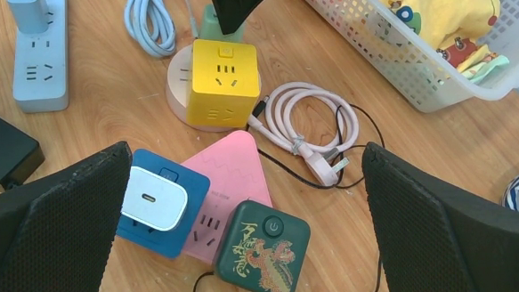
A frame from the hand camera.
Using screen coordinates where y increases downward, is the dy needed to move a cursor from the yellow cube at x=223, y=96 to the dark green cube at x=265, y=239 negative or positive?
positive
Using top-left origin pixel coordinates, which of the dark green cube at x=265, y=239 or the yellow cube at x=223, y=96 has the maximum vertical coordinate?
the dark green cube
